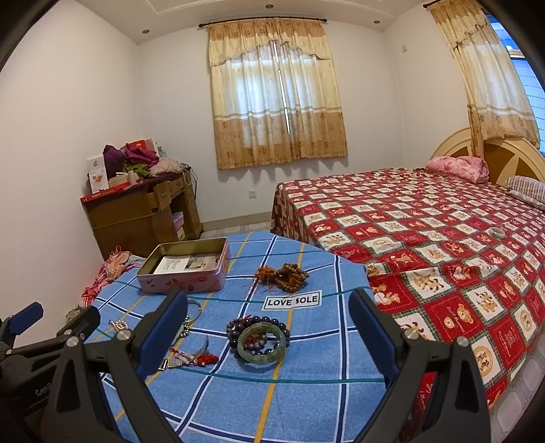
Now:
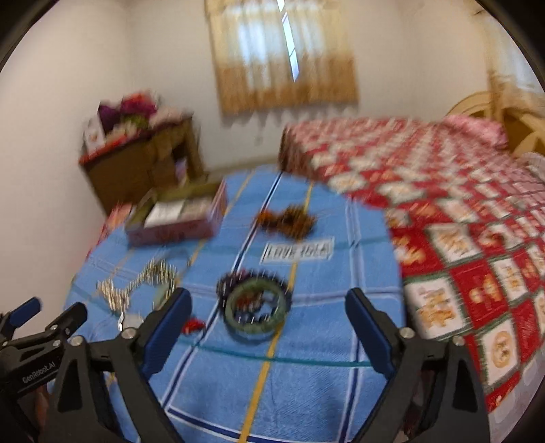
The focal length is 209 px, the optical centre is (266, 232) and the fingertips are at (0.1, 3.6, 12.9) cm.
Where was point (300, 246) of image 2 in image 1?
[295, 296]
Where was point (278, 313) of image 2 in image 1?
[280, 346]
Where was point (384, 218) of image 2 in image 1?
[366, 269]
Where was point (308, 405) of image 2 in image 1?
[308, 413]
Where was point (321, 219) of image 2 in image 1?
[312, 274]
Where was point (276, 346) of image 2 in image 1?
[279, 371]
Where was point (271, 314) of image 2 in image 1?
[274, 348]
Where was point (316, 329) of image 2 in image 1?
[311, 358]
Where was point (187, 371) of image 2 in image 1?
[206, 394]
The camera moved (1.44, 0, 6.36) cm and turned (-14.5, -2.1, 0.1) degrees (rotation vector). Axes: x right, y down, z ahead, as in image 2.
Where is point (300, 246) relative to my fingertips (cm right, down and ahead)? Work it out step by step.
Match in image 1: (295, 296)
Lens distortion: small
Corrected for the turn = (295, 296) rotated by (14.5, 2.1, -0.1) degrees = (302, 241)
Parallax in y = 241 − 246 = -5 px, too small to triangulate
Estimated depth ≈ 29.0 cm
Right of the camera = (x − centre x) × depth ÷ focal length = (300 − 266) × 29.0 ÷ 209 = 4.7 cm
Down from the camera = (y − centre y) × depth ÷ focal length = (246 − 232) × 29.0 ÷ 209 = 1.9 cm
Offset = (right, down, depth) − fingertips = (4.7, 1.9, 29.0) − (0.1, 3.6, 12.9) = (4.6, -1.7, 16.1) cm
Would closing now pinch that exact spot? no
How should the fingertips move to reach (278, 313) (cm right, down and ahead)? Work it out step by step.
Match in image 1: (280, 346)
Lens distortion: too large to triangulate
Estimated depth ≈ 18.9 cm
Right of the camera ≈ 1.2 cm
Down from the camera ≈ 7.7 cm
Offset = (right, down, depth) − fingertips = (1.2, 7.7, 18.9) − (0.1, 3.6, 12.9) = (1.1, 4.1, 6.0) cm
Would closing now pinch that exact spot? no
